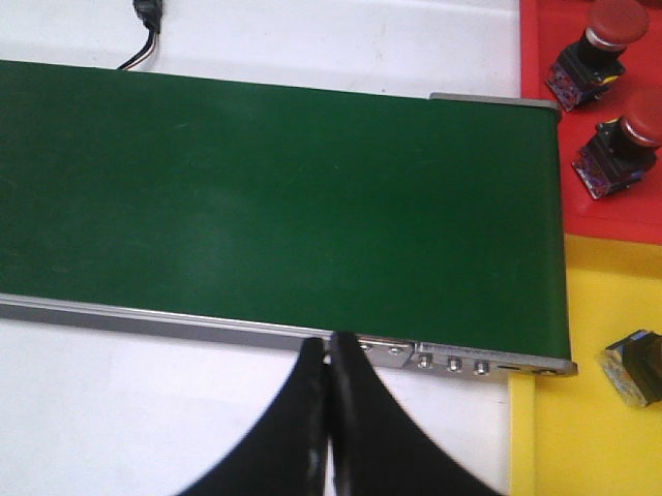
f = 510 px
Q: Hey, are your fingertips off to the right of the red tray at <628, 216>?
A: No
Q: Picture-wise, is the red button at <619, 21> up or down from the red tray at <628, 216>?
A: Up
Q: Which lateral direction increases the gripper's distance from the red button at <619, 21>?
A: Left
